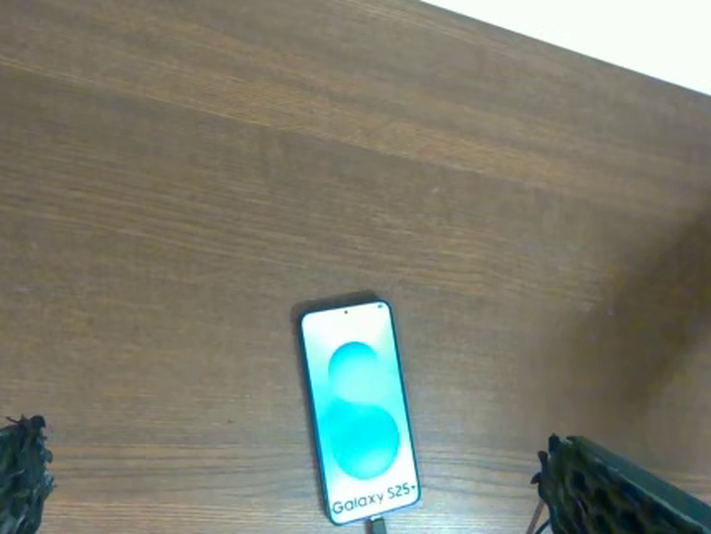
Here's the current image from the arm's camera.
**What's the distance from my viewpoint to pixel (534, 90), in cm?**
52.2 cm

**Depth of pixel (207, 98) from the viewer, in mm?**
398 mm

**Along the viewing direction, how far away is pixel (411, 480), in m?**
0.416 m

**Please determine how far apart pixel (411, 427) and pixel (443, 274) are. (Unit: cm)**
12.7 cm

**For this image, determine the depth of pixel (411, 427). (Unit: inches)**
16.9 in

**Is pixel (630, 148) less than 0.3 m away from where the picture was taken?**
No

